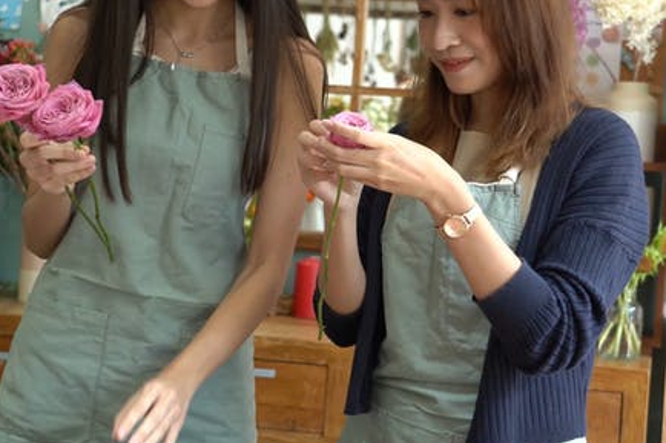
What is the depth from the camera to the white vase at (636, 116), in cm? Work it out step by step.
Edges: (610, 91), (653, 157)
Real size across the view ≈ 24.1 cm
Apparent size = √((653 - 610)² + (157 - 91)²) = 79 px
Focal length ≈ 1390 px
Distance from the camera = focal length × real size / apparent size = 1390 × 24.1 / 79 = 424.0 cm
